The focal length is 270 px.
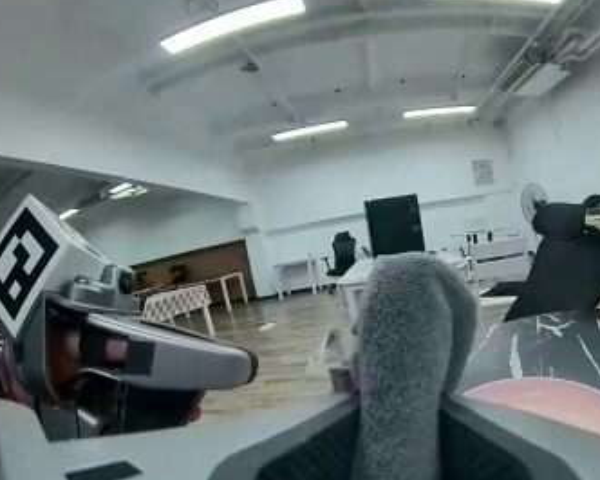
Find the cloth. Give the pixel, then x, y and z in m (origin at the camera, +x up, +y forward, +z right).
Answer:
(396,397), at (-0.052, 0.077, 0.028)

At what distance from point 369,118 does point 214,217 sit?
12.331 feet

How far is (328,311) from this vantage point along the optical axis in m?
4.07

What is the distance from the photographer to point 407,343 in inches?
3.29

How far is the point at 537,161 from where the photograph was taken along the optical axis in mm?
3465

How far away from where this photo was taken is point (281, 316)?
436.4 centimetres

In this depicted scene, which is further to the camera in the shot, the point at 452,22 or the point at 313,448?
the point at 452,22

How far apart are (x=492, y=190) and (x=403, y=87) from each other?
2.69 m

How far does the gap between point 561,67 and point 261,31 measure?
375.0cm

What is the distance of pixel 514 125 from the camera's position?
4.10 m

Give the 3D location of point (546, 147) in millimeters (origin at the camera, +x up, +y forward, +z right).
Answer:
(1699, 3141, 3874)

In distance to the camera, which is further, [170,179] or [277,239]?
[277,239]

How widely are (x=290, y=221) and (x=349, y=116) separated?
2407mm

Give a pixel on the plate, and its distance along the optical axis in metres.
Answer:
(570,410), 0.189 metres

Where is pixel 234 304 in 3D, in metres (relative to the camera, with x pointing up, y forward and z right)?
(-1.406, 6.345, -1.516)

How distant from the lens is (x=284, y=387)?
2.06 m

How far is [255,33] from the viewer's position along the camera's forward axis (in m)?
2.79

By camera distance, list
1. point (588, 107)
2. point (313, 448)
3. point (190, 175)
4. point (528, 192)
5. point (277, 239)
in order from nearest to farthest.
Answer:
point (313, 448)
point (588, 107)
point (528, 192)
point (190, 175)
point (277, 239)

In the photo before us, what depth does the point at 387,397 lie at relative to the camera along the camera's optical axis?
78mm
